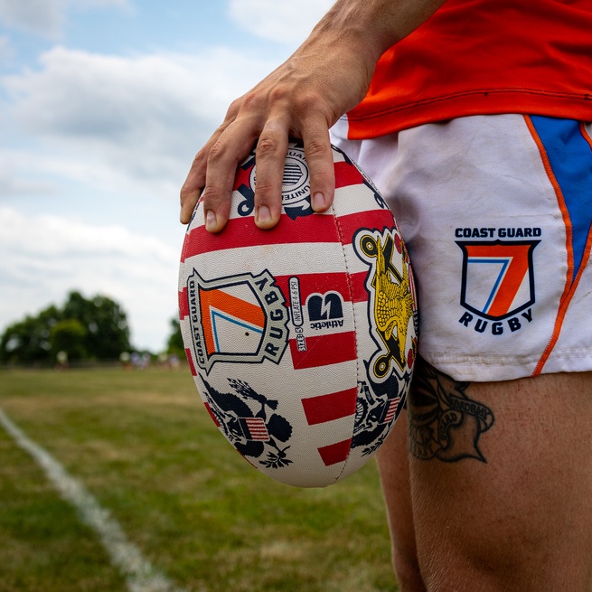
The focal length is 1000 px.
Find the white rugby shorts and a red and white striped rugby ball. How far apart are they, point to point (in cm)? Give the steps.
White rugby shorts: at (527, 242), depth ≈ 80.3 cm
Red and white striped rugby ball: at (301, 325), depth ≈ 78.4 cm
Gap across the image ≈ 19.2 cm
Depth gap = 80.3 - 78.4 = 1.9 cm
Distance = √(gap across the image² + depth gap²) = √(19.2² + 1.9²) = 19.3 cm
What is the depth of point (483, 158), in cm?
81.6
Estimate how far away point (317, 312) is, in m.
0.79
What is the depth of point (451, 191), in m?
0.82
